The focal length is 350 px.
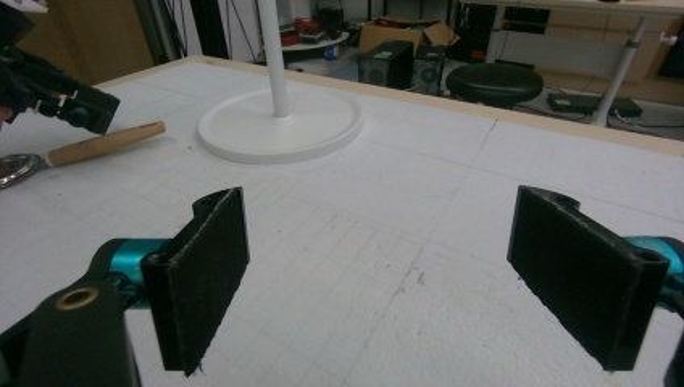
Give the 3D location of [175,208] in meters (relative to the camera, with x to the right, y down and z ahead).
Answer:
(-0.151, 0.014, 0.316)

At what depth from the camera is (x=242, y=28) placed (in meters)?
2.322

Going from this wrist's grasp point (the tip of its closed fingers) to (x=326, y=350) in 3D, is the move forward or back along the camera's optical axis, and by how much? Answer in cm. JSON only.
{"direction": "forward", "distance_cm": 9.2}

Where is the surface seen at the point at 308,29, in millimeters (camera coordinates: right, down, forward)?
(-290, -1430, 3064)

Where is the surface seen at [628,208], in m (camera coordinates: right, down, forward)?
(0.249, 0.014, 0.302)

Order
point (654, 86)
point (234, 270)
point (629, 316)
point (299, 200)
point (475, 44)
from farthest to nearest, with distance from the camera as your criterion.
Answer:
point (475, 44) → point (654, 86) → point (299, 200) → point (234, 270) → point (629, 316)

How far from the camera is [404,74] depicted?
76.78 inches

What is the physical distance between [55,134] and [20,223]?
19.7 centimetres

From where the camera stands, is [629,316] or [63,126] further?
[63,126]

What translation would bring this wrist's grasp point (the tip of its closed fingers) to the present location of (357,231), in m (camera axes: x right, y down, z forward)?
(0.004, 0.025, 0.175)

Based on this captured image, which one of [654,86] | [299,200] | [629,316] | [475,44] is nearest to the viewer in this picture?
[629,316]

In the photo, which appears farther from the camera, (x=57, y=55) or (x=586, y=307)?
(x=57, y=55)

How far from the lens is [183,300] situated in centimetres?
6.6

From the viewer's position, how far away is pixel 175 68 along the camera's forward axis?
2.191 feet

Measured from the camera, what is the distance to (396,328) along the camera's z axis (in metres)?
0.216

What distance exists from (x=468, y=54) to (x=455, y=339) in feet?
10.103

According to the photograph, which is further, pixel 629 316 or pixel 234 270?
pixel 234 270

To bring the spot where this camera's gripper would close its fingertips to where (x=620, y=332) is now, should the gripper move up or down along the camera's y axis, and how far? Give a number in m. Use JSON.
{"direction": "down", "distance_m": 0.020}

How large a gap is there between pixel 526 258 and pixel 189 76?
2.183ft

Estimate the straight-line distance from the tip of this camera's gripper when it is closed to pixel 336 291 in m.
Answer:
0.141

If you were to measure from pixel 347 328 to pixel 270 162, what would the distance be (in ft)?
0.692

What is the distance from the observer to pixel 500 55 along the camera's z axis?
1.882 m

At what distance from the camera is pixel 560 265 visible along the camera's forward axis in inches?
3.18

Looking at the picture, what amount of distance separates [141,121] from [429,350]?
0.464 m

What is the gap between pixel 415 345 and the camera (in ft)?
0.676

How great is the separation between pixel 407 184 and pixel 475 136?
13.7 cm

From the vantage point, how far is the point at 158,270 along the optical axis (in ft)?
0.204
